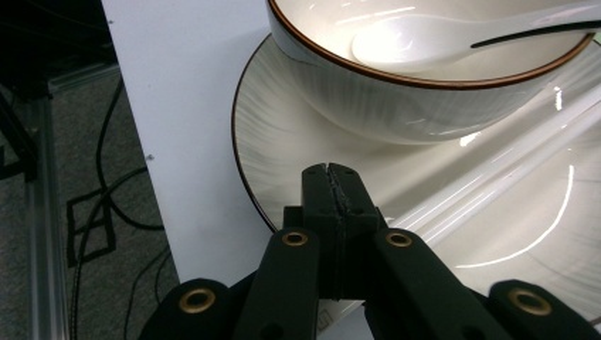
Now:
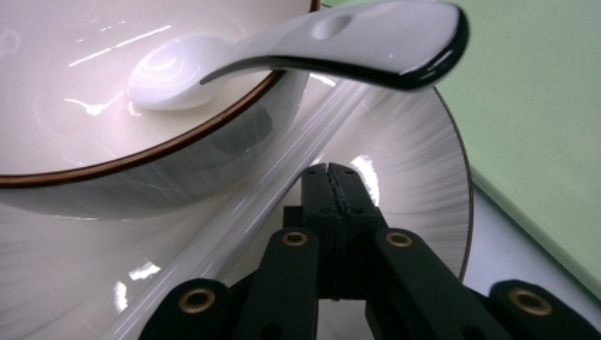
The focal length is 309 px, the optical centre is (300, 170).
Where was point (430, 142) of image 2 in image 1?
out of view
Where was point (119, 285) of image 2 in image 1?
hidden
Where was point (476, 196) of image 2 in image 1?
out of view
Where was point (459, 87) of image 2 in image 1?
out of view
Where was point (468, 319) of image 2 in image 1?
on the gripper
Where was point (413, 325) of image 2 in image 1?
on the gripper
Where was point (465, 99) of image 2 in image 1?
out of view
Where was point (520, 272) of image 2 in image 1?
out of view
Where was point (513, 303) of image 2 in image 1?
on the gripper
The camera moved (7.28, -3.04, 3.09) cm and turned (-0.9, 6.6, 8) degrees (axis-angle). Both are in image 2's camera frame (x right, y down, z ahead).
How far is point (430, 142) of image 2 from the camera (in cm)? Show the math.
Same point in image 1: out of view, so can't triangulate
Depth: about 11.8 cm
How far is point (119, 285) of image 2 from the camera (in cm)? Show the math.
Same point in image 1: hidden, so can't triangulate
Depth: about 11.0 cm
